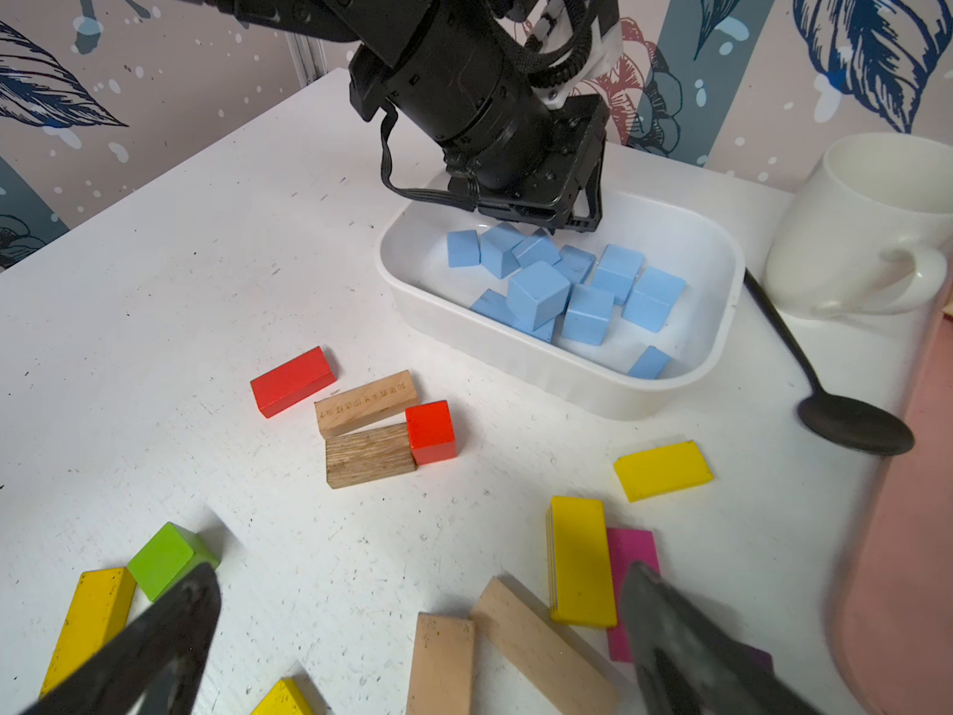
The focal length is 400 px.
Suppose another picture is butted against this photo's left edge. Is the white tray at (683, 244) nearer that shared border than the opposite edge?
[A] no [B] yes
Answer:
[A] no
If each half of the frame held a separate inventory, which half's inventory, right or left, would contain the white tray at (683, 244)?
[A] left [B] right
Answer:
[B] right
